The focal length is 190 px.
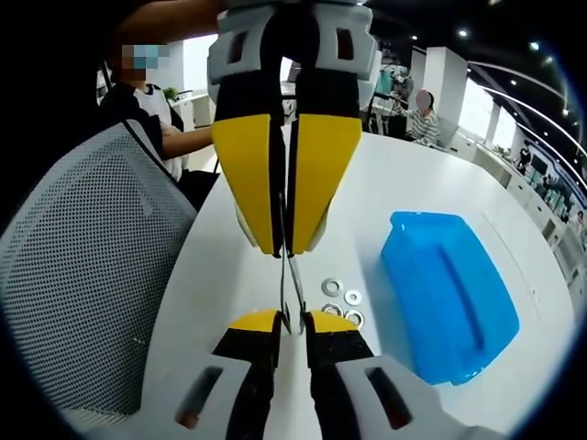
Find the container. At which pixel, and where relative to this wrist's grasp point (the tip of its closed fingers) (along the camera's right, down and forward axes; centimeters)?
(449, 293), offset (17.0, 1.6, 3.0)

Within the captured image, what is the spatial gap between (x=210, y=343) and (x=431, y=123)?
2.351 m

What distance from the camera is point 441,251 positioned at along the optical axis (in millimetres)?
200

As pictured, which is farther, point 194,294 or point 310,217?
point 194,294

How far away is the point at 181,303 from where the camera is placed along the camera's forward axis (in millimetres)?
143

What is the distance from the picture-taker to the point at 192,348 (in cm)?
11.5

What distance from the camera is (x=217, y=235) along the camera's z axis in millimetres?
210

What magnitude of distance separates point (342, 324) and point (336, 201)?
8.18 inches

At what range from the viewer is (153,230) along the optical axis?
6.99 inches

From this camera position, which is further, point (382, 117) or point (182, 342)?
point (382, 117)

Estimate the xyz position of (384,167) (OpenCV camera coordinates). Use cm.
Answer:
(20.1, -12.8, 38.8)

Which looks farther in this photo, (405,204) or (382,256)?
(405,204)

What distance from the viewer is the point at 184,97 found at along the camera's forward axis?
2991 mm

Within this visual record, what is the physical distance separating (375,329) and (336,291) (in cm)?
5.1

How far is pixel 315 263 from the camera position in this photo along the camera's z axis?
0.623 ft

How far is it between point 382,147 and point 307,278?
1.645ft

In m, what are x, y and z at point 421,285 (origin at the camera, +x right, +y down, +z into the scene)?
(0.098, 0.048, 0.122)

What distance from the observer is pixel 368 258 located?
19.7cm
